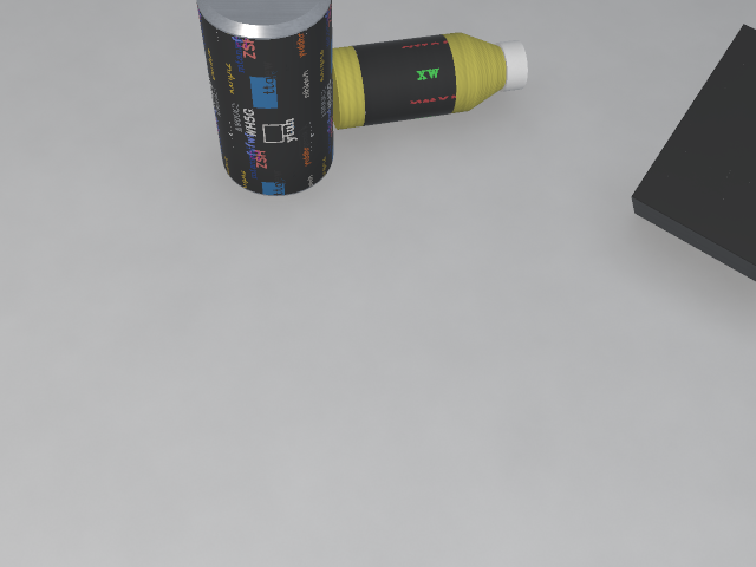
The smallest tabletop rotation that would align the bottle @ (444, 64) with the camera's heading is 74 deg.
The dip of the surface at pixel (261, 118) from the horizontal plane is 90 deg.
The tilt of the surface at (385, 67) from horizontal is 26 deg.
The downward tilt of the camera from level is 55 deg.
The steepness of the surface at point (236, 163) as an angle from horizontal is 90 deg.
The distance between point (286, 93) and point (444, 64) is 11.6cm.
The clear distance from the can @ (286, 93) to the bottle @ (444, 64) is 0.5cm.
